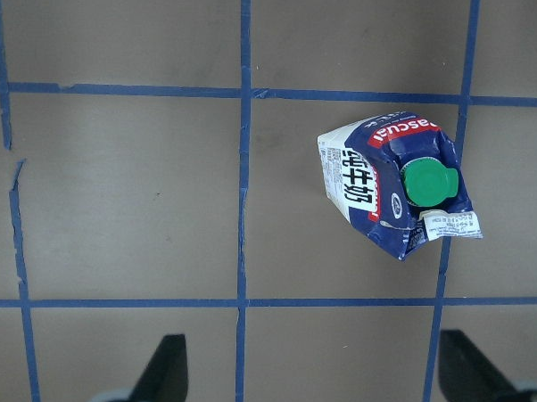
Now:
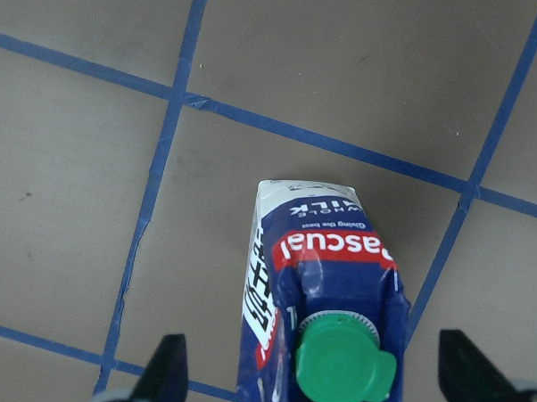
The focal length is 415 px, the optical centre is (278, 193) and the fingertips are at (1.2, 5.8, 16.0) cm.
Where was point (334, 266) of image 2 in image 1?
[408, 137]
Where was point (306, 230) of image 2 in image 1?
[384, 126]
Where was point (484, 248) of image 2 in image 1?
[486, 138]
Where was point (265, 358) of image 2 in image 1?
[377, 214]
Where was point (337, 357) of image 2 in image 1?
[426, 178]
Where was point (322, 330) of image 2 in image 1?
[414, 167]
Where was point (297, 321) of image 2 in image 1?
[398, 169]
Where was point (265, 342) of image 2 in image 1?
[373, 208]
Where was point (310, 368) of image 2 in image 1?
[414, 188]
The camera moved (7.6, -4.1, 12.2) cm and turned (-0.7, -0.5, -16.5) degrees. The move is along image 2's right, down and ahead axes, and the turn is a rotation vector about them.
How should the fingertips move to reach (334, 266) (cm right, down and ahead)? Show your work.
Same point in image 1: (408, 137)
Lens distortion: small
With the camera's turn undone = (408, 137) rotated by (0.7, 0.5, 16.5) degrees = (423, 172)
Shift in y = 172 − 266 = -94 px
Pixels from centre = 172 − 193 = -21 px
Depth = (focal length × move down − pixels from centre × move ahead) ÷ shift = (415 × (-4.1) − (-21) × 12.2) ÷ (-94) = (-1701.5 − (-256.2)) ÷ (-94) = -1445.3 ÷ (-94) = 15.4 cm
Right of the camera = (x − centre x) × depth ÷ focal length = (334 − 278) × 15.4 ÷ 415 = 2.1 cm
Down from the camera = (y − centre y) × depth ÷ focal length = (266 − 193) × 15.4 ÷ 415 = 2.7 cm
From the fingertips = (right, down, depth) − fingertips = (2.1, 2.7, 15.4) − (1.2, 5.8, 16.0) = (0.9, -3.1, -0.6) cm
If I closed now, would that point be between the fingertips? no
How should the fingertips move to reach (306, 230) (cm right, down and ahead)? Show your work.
Same point in image 1: (384, 126)
Lens distortion: small
With the camera's turn undone = (384, 126) rotated by (0.7, 0.5, 16.5) degrees = (403, 154)
Shift in x = 403 − 306 = 97 px
Pixels from centre = 403 − 278 = 125 px
Depth = (focal length × move right − pixels from centre × move ahead) ÷ shift = (415 × 7.6 − 125 × 12.2) ÷ 97 = (3154 − 1525) ÷ 97 = 1629 ÷ 97 = 16.8 cm
Right of the camera = (x − centre x) × depth ÷ focal length = (306 − 278) × 16.8 ÷ 415 = 1.1 cm
Down from the camera = (y − centre y) × depth ÷ focal length = (230 − 193) × 16.8 ÷ 415 = 1.5 cm
From the fingertips = (right, down, depth) − fingertips = (1.1, 1.5, 16.8) − (1.2, 5.8, 16.0) = (-0.1, -4.3, 0.8) cm
If I closed now, would that point be between the fingertips? no
